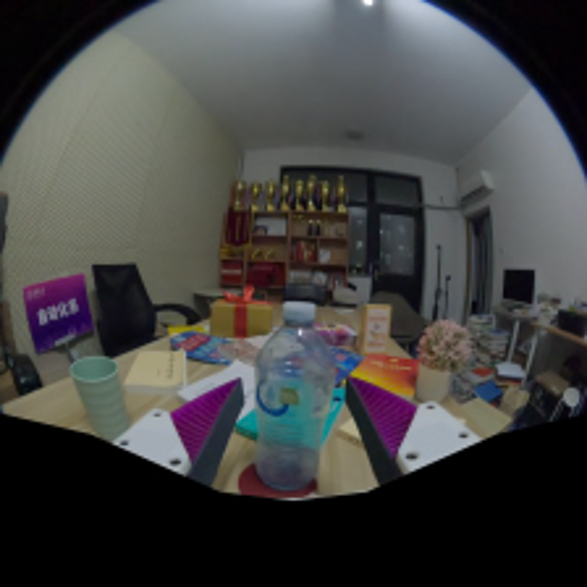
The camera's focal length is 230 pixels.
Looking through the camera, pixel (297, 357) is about 15.5 centimeters away.
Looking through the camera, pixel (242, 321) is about 73.5 centimeters away.
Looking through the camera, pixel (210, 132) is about 231.2 centimeters away.
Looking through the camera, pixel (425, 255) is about 306.7 centimeters away.
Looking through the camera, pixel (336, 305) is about 278.6 centimeters away.
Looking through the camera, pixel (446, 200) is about 294.0 centimeters away.
